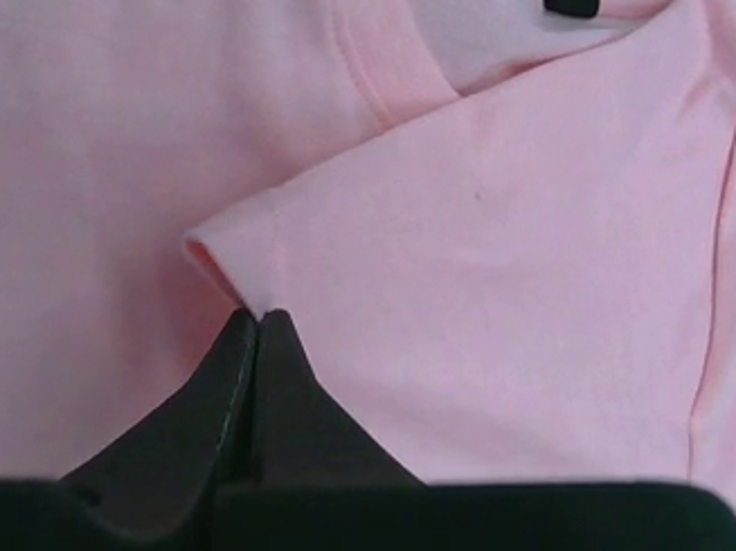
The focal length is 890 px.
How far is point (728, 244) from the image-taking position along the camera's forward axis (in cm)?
26.1

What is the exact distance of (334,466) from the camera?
85 millimetres

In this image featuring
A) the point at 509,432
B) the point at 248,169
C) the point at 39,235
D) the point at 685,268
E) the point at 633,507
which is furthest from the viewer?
the point at 685,268

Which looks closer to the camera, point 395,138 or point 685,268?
point 395,138

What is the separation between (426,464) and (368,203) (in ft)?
0.213

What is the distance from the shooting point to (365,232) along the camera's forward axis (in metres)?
0.198

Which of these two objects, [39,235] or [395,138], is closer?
[39,235]

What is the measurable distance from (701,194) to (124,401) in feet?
0.544

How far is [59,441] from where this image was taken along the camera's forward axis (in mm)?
175

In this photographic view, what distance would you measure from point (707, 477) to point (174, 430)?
0.218 meters

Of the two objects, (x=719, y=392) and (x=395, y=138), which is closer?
(x=395, y=138)

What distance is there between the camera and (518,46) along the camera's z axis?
214 mm

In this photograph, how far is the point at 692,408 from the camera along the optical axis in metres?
0.265

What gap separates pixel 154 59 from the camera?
0.573ft

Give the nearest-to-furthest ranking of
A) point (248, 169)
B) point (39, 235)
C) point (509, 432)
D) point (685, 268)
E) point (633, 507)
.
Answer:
point (633, 507) → point (39, 235) → point (248, 169) → point (509, 432) → point (685, 268)

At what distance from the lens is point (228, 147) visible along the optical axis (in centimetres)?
18.6

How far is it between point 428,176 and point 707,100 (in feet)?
0.303

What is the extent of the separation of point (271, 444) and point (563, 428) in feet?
0.526

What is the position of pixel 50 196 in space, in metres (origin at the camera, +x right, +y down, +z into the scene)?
(-0.062, -0.015, 0.168)

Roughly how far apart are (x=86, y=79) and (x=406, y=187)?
7.4cm

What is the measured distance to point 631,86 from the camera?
23.1 centimetres

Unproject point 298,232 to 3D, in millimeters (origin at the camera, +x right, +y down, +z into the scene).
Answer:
(-15, -9, 189)

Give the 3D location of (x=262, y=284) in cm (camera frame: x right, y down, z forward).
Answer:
(-2.2, 0.2, 18.5)
